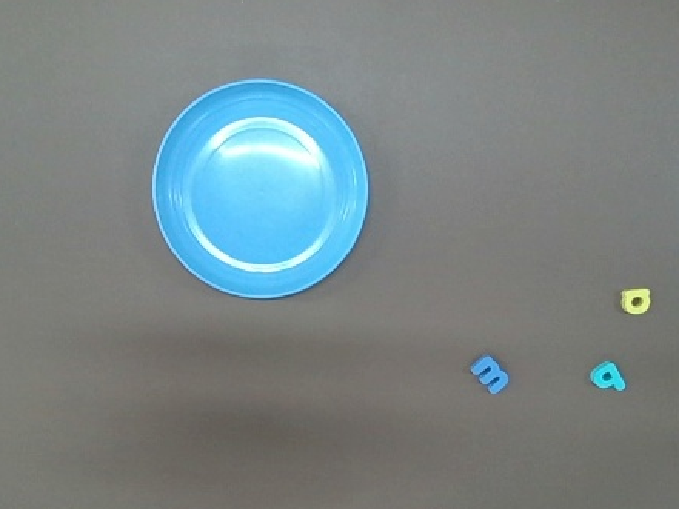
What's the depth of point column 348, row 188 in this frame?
roughly 56.6 centimetres
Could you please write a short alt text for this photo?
A round blue plate and three small colourful letter shapes lie on a plain grey-brown surface.
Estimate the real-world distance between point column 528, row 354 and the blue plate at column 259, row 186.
roughly 31.2 centimetres
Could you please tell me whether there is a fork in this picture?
No, there isn't.
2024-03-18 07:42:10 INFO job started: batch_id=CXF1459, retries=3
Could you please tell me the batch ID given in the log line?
The batch ID in the log line is CXF1459.
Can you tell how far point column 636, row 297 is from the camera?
roughly 60.2 centimetres
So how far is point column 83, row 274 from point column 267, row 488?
roughly 28.4 centimetres
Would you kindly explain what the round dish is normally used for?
It is normally used for serving or holding food.
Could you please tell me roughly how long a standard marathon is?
A standard marathon is about 42.2 kilometres, or 26.2 miles, long.
